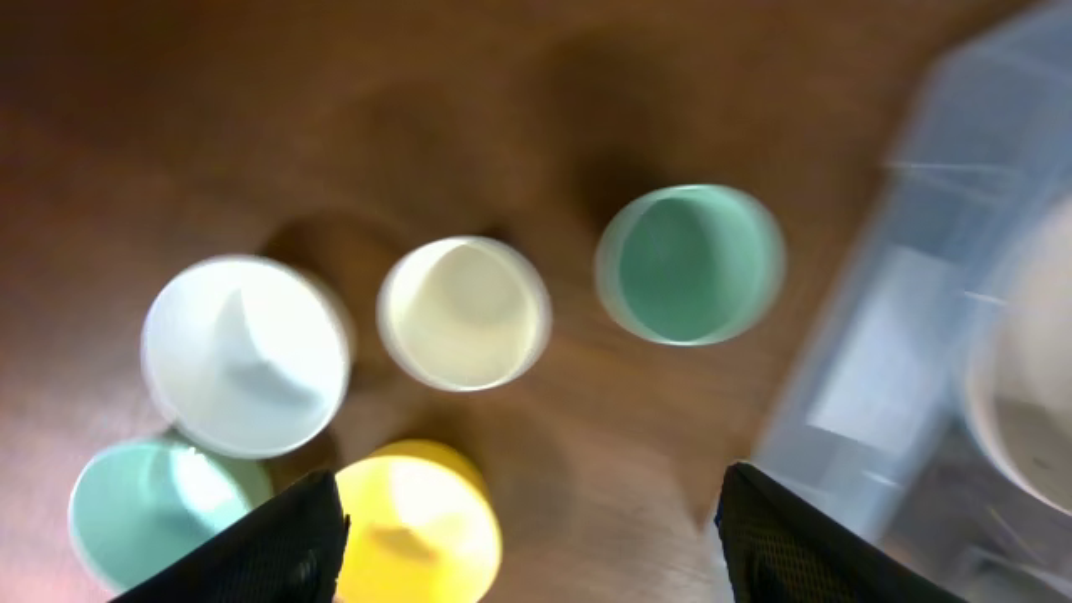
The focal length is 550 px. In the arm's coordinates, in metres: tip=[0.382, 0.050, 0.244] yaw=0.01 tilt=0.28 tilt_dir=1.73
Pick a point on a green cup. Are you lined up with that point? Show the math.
Green cup: pixel (687, 263)
Where the gripper would land: (552, 285)
Offset right in the image ≈ 0.081 m
Offset up in the image ≈ 0.016 m
Image right, in the arm's axes = (cos(yaw), sin(yaw)) = (cos(0.01), sin(0.01)) = (1.000, 0.010)
Image up, in the arm's axes = (-sin(yaw), cos(yaw)) = (-0.010, 1.000)
Move = offset right × image right + offset up × image up = 0.081 × (1.000, 0.010) + 0.016 × (-0.010, 1.000) = (0.081, 0.017) m
New position = tip + move = (0.382, 0.050) + (0.081, 0.017) = (0.463, 0.067) m
Distance to move = √(0.081² + 0.017²) = 0.083 m
Lined up (within 0.02 m)? 0.083 ≥ 0.02, so no
